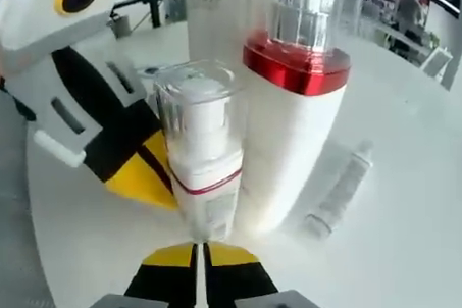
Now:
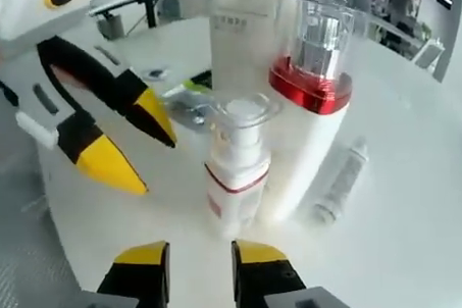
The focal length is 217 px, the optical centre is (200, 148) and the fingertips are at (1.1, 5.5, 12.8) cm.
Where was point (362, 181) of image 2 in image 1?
[364, 189]
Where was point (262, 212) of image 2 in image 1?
[243, 221]
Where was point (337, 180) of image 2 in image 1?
[335, 187]
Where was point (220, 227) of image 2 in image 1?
[187, 235]
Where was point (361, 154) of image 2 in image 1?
[365, 159]
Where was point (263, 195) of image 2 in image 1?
[240, 199]
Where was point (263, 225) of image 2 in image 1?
[246, 237]
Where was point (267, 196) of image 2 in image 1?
[247, 202]
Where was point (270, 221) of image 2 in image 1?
[255, 233]
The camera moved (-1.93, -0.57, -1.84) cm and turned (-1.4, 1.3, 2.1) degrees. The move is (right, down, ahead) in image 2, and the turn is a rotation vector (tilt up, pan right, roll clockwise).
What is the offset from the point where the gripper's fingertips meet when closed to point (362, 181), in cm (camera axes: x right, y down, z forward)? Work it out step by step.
Match in image 1: (364, 189)
Lens distortion: too large to triangulate
Estimated depth ~ 19.0 cm
Right of the camera ~ 18.0 cm
Down from the camera ~ 3.7 cm
From the fingertips = (right, down, depth) - fingertips = (18.0, 3.7, 19.0) - (1.1, 5.5, 12.8) = (16.9, -1.8, 6.2) cm
Between the fingers? no
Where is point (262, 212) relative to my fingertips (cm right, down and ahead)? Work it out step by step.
Match in image 1: (243, 221)
Lens distortion: too large to triangulate
Estimated depth ~ 16.2 cm
Right of the camera ~ 4.9 cm
Down from the camera ~ 5.1 cm
From the fingertips = (right, down, depth) - fingertips = (4.9, 5.1, 16.2) - (1.1, 5.5, 12.8) = (3.8, -0.4, 3.4) cm
Between the fingers? no
